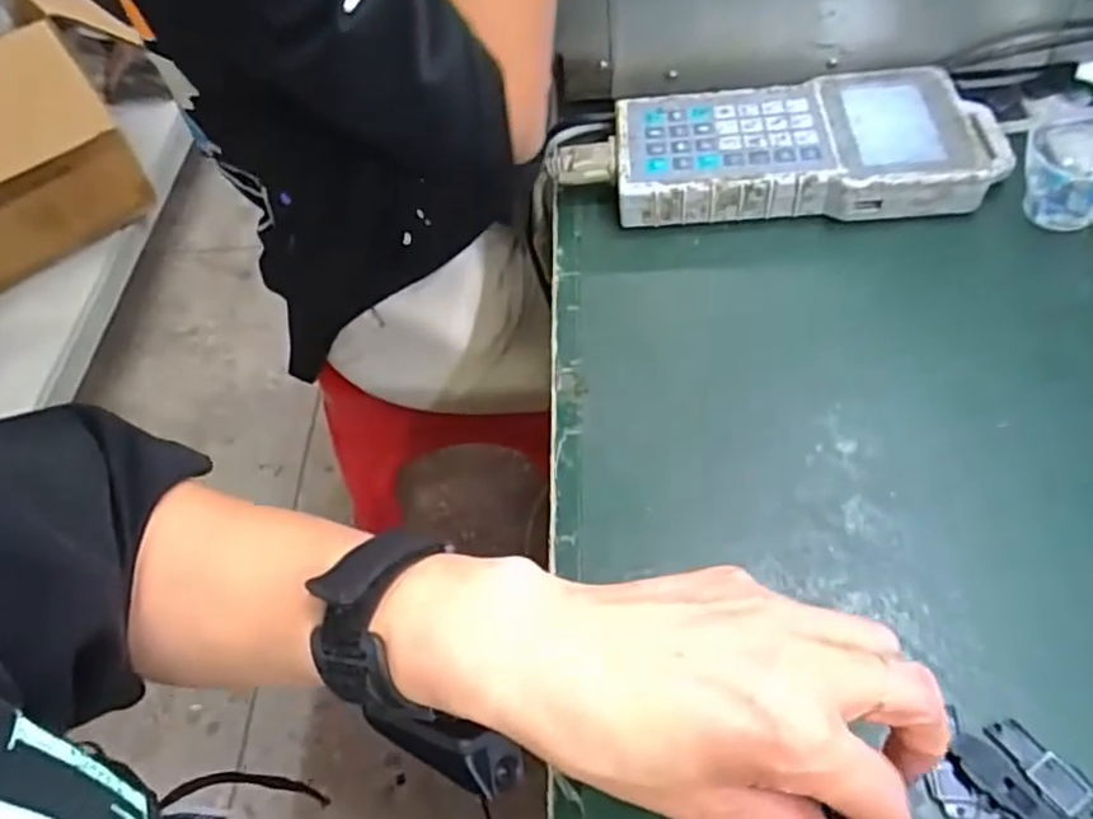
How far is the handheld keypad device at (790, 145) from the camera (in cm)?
48.3
